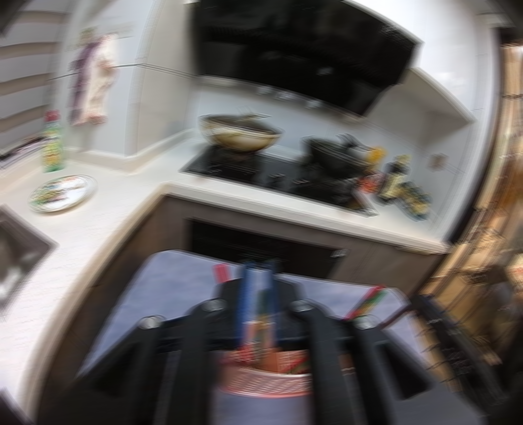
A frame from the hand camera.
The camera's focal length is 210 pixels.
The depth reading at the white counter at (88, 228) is 0.335 m.
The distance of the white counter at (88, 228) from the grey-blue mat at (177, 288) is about 0.240 m.
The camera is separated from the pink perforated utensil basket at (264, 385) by 0.191 m.
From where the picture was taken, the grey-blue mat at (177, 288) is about 0.373 m away.
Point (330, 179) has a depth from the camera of 0.886 m.
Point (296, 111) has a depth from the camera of 1.010 m.
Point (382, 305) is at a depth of 0.435 m.
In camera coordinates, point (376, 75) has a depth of 0.653 m.
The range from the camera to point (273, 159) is 1.044 m.
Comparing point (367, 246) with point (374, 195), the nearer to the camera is point (367, 246).
